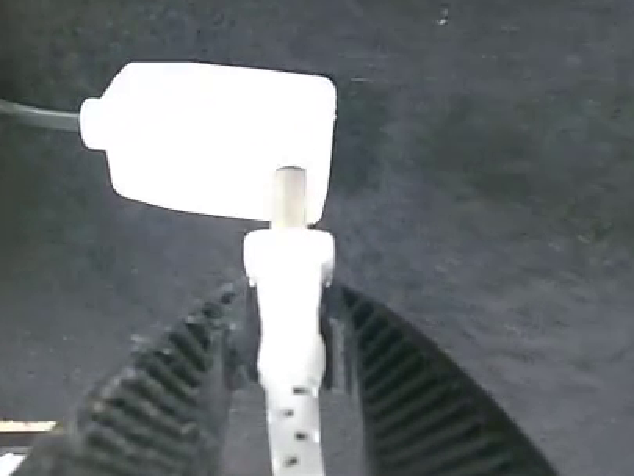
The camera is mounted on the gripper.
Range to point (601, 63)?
approximately 146 mm
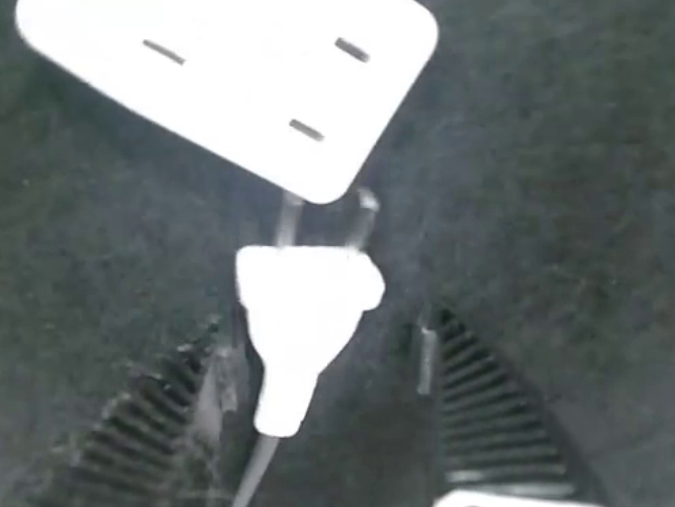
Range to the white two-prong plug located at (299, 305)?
approximately 110 mm
